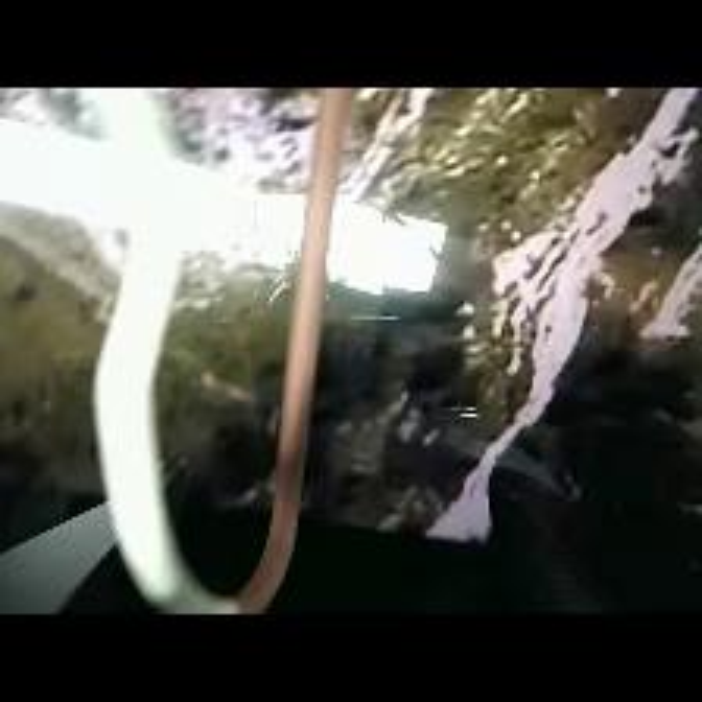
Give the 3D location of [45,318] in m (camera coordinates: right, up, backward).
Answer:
(-0.074, 0.012, -0.198)

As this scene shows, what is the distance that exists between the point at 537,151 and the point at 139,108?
10.1 cm

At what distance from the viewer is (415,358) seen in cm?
20.3

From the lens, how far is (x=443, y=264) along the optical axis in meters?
0.198

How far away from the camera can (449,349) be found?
203mm

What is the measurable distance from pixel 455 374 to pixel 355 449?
34 mm

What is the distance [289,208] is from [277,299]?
2.4 centimetres

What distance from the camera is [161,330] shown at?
0.653 feet

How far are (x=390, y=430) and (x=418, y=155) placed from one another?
7.4cm

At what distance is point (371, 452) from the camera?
0.684 ft

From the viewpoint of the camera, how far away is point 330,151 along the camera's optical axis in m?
0.189

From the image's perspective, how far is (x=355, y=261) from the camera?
19.7 centimetres

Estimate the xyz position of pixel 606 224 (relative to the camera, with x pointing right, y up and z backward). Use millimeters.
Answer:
(73, 37, -198)

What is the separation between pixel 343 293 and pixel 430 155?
4.2 cm

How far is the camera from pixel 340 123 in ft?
0.617

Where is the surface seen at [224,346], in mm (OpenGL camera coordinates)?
(-28, 5, -200)

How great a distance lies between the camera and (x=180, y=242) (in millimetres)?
194

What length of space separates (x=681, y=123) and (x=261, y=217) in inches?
4.33
